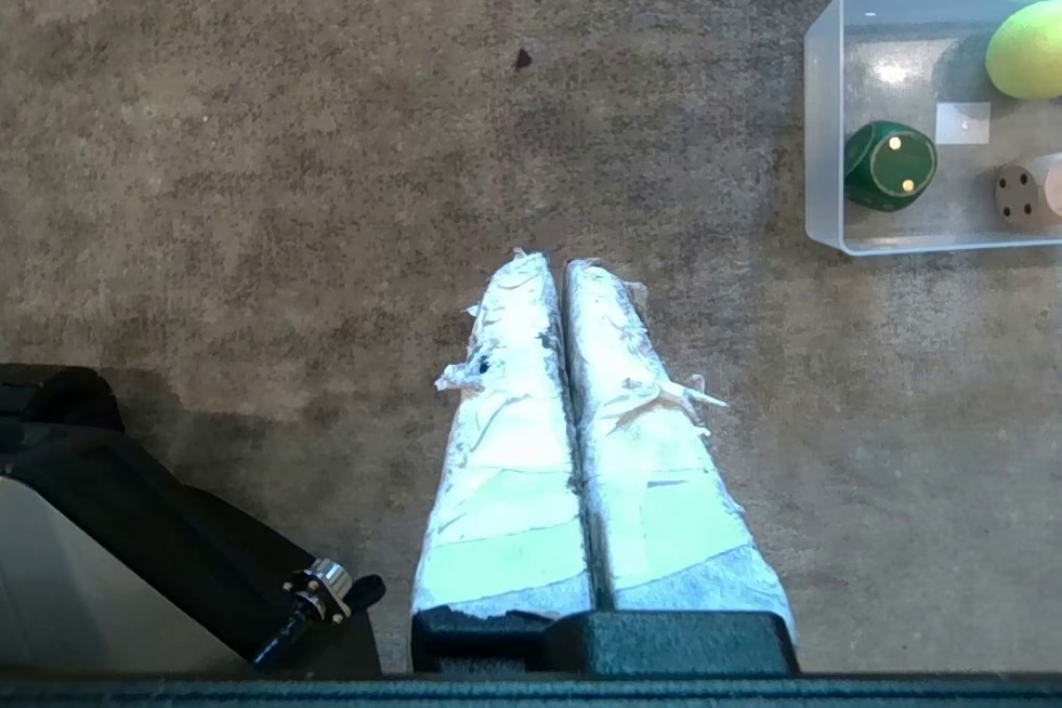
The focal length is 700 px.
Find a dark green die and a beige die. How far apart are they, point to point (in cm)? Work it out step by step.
Dark green die: pixel (890, 165), depth ≈ 47.6 cm
Beige die: pixel (1053, 188), depth ≈ 48.0 cm
Offset in the image plane ≈ 11.7 cm
Depth offset = 48.0 − 47.6 = 0.4 cm
Straight-line distance = √(offset in the image plane² + depth offset²) = √(11.7² + 0.4²) = 11.7 cm
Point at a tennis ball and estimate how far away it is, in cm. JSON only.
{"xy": [1043, 49], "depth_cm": 46.9}
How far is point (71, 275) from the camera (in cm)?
54.6
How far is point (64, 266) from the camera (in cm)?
54.6
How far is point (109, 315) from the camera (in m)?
0.55
